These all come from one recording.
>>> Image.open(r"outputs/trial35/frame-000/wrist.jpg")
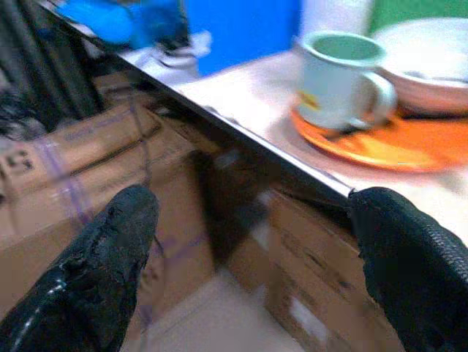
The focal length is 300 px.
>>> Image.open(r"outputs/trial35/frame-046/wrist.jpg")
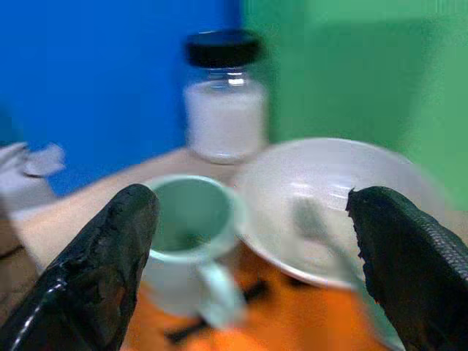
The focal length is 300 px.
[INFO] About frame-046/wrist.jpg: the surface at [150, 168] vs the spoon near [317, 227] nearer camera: The spoon near [317, 227]
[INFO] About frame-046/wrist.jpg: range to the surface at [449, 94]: 26.9 centimetres
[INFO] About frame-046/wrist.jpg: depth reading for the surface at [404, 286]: 7.2 centimetres
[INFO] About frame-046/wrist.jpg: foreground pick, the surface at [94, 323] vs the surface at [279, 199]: The surface at [94, 323]
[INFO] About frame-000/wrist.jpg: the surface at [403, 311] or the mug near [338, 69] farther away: The mug near [338, 69]
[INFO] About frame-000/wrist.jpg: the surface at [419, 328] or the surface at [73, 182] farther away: The surface at [73, 182]
